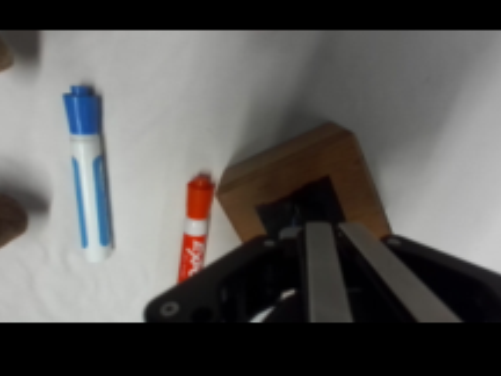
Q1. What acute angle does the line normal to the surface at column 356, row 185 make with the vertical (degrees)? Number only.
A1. 4

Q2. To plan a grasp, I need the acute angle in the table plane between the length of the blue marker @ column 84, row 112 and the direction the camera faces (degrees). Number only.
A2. 1

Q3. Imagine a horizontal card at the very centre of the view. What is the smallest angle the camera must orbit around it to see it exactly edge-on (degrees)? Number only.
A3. 70

